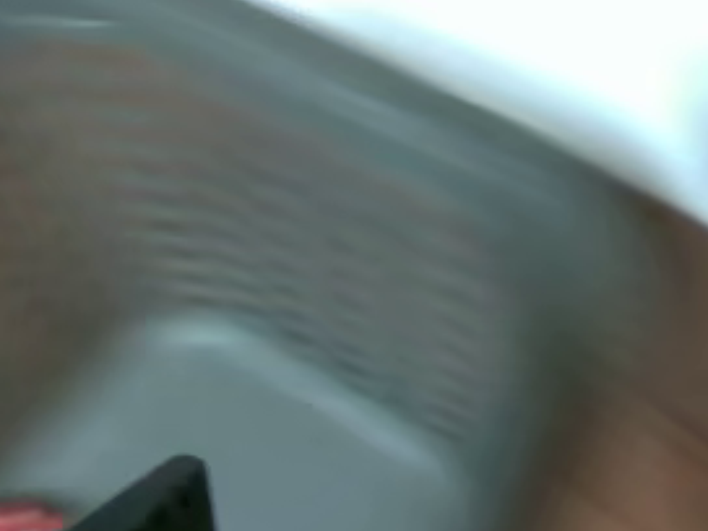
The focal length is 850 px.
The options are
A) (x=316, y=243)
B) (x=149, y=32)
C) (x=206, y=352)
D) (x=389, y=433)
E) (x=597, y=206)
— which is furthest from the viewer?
(x=206, y=352)

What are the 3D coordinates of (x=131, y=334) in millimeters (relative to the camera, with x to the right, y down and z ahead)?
(-122, 38, 505)

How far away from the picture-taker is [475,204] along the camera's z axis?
287mm

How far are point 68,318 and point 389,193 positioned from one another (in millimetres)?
221

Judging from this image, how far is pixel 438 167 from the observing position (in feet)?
0.944

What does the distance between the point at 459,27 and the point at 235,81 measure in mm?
289

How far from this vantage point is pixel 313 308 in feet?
1.472

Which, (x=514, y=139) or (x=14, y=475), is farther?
(x=14, y=475)

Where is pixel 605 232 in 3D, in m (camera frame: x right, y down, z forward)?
(0.077, -0.010, 0.251)

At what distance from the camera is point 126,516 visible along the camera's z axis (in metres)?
0.085

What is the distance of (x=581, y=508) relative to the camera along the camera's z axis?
484 mm

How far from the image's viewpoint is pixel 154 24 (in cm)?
32.7

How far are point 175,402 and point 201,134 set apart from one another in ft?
0.629

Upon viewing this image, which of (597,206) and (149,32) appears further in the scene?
(149,32)

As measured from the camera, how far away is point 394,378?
0.449 m

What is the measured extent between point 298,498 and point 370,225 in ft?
0.630

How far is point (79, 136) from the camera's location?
1.284 ft

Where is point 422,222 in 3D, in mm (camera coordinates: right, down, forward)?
(27, -16, 316)

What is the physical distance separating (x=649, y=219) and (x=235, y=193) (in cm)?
31.5

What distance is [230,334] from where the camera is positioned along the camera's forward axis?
1.691 ft

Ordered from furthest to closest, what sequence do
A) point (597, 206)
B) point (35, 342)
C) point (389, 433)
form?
point (389, 433) → point (35, 342) → point (597, 206)

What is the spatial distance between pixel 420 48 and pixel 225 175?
10.95 inches

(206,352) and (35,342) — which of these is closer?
(35,342)
